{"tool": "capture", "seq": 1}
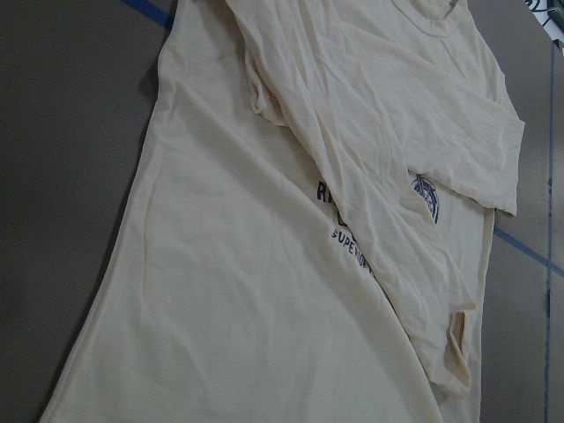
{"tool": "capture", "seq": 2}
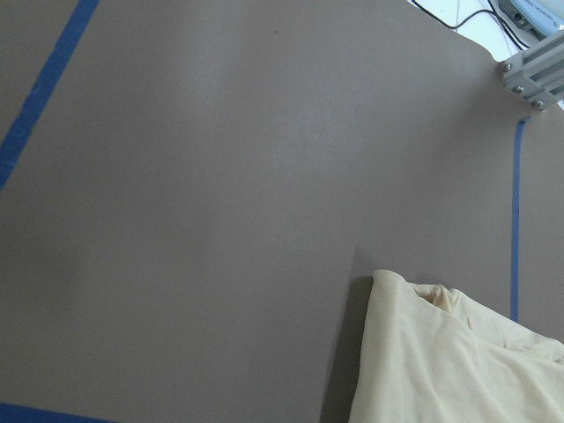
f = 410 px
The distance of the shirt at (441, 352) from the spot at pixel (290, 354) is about 12.3 cm.
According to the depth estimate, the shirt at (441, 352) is 30.6 cm from the camera.
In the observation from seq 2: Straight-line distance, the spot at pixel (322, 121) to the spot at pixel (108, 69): 15.2 cm.
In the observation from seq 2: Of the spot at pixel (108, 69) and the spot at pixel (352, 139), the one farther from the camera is the spot at pixel (352, 139).
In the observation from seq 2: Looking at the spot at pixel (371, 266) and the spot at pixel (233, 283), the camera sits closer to the spot at pixel (233, 283).
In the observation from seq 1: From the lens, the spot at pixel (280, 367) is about 28.1 cm away.
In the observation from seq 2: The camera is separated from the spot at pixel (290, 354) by 25.9 cm.
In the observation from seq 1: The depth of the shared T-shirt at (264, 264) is 28.2 cm.
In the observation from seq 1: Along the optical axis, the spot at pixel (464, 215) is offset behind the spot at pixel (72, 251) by 24.4 cm.
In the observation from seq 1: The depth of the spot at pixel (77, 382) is 20.4 cm.
